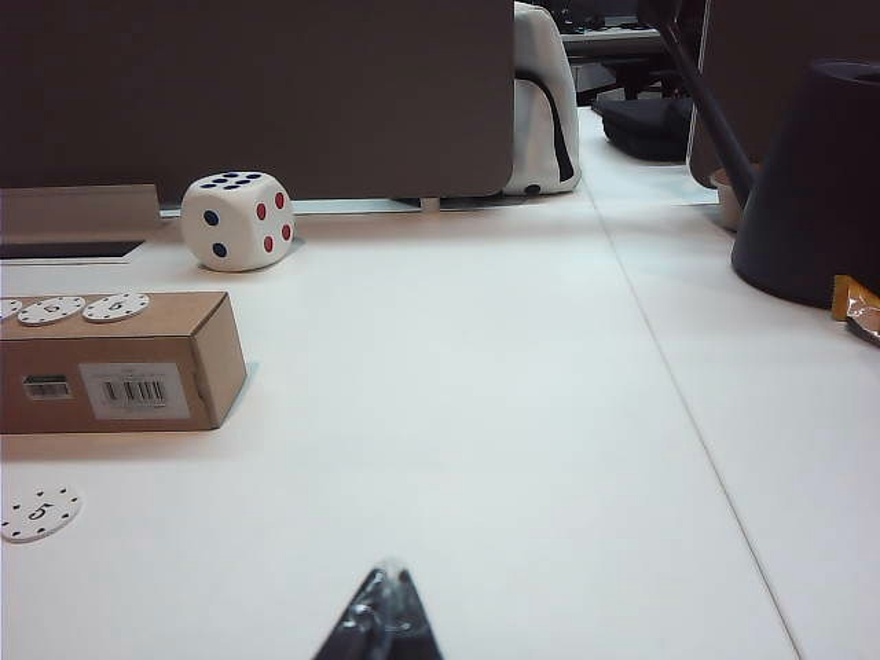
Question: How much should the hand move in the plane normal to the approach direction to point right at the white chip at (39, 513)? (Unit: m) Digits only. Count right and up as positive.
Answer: (-0.209, -0.173)

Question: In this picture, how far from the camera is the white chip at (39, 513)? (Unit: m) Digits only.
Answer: 0.329

